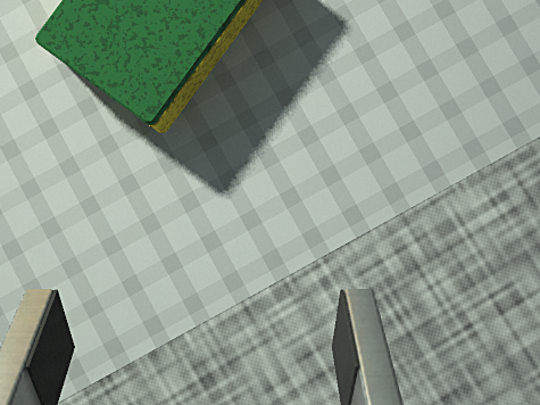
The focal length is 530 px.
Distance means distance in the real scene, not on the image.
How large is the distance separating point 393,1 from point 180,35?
11.4cm

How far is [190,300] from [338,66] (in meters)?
0.142

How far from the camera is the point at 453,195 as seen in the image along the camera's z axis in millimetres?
274

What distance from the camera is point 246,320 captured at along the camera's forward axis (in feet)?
0.895

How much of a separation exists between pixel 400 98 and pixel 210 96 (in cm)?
9.7

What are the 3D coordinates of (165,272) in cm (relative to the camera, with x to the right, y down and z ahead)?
(-5.4, 3.6, 27.3)

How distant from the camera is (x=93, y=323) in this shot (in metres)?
0.272

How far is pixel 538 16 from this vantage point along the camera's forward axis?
27.6 centimetres

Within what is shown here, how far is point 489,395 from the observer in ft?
0.897

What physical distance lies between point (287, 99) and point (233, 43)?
4.0 centimetres

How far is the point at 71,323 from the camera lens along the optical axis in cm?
27.2

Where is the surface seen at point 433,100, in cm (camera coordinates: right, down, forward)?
(8.3, -5.2, 27.5)

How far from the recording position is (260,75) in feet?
0.900

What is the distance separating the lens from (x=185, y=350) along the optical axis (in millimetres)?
272

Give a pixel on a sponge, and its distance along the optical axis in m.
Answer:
[164, 5], 0.240 m
